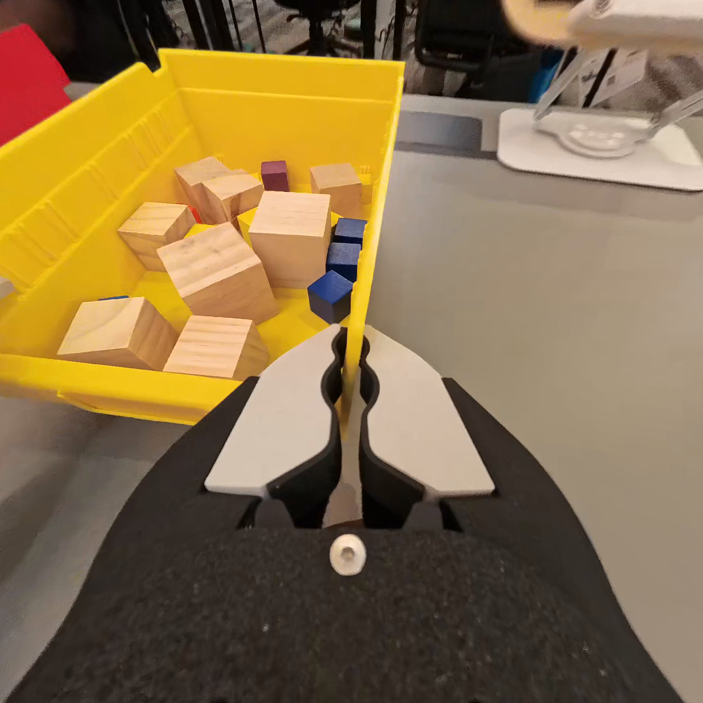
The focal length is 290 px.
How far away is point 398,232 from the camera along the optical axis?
293mm

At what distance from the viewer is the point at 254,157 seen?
12.02 inches

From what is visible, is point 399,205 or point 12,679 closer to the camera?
point 12,679

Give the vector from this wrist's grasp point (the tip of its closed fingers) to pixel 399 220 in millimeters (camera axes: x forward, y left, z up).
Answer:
(160, -50, 125)

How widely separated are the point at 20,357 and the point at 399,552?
197 millimetres

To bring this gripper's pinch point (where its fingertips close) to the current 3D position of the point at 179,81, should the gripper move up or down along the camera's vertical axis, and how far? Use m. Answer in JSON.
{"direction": "up", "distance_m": 0.231}

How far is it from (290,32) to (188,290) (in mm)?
4292

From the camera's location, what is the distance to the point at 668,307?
0.238 meters

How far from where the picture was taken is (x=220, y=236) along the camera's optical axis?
0.633 ft

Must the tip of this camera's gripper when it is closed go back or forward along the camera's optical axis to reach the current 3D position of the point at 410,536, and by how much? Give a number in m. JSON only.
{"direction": "back", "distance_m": 0.092}

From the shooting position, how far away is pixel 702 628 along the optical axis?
0.138 metres

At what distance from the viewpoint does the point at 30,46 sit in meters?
0.452

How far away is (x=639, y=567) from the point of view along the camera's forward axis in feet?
0.491

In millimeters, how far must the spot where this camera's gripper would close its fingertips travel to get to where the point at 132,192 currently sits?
222

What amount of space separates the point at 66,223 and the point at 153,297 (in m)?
0.065

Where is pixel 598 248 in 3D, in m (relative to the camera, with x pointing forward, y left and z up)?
(0.276, -0.232, 0.097)

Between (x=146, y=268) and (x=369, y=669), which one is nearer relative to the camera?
(x=369, y=669)

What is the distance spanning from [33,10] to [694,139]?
3.907 ft

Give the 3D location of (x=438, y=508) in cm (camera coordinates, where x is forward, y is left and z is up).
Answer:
(6.1, -1.8, -3.3)

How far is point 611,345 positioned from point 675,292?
9.2cm

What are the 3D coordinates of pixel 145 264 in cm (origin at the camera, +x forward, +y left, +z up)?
(24.3, 16.9, 7.2)

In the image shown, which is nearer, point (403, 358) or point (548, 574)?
point (548, 574)

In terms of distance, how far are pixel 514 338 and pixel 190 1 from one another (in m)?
3.045

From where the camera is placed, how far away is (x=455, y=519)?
59 mm

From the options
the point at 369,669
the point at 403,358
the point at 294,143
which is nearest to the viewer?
the point at 369,669

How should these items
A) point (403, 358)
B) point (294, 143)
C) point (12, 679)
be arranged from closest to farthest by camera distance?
point (403, 358)
point (12, 679)
point (294, 143)

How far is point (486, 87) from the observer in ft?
3.785
